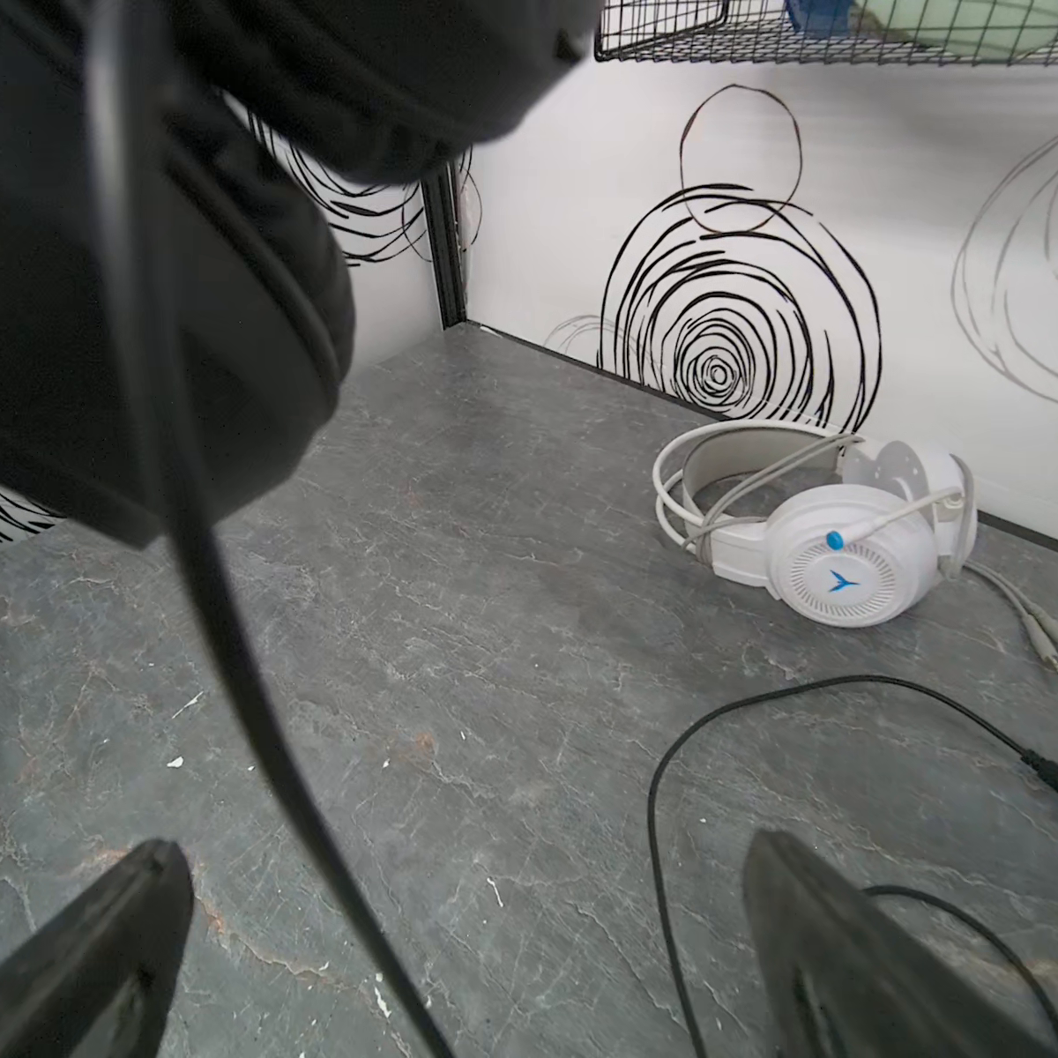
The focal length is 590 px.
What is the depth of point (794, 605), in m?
0.405
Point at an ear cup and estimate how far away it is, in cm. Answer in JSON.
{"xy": [856, 585], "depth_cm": 37.5}
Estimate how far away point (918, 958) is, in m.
0.065
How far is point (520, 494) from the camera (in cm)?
56.9
